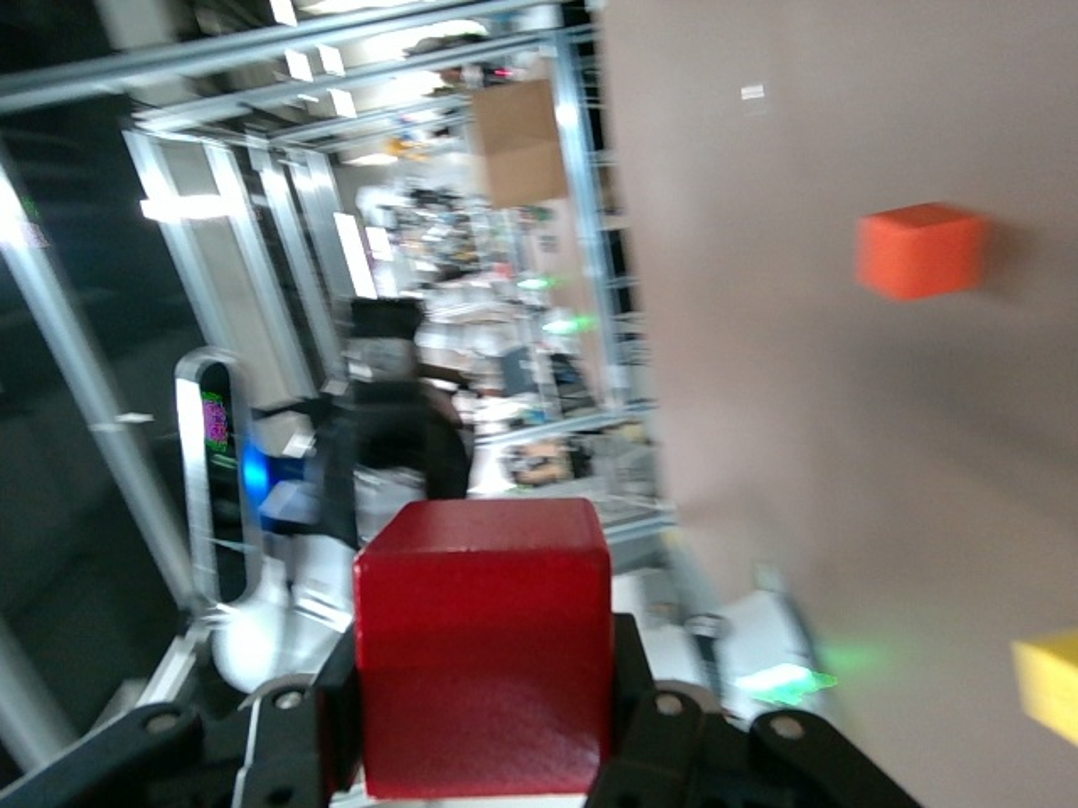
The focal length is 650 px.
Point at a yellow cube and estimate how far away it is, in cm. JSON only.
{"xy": [1046, 660], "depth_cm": 37.2}
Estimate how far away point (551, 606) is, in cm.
12.8
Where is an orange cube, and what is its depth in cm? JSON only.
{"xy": [922, 251], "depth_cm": 41.7}
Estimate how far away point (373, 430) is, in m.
0.274
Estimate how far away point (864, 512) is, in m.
0.630
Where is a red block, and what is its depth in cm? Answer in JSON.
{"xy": [484, 623], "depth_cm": 12.9}
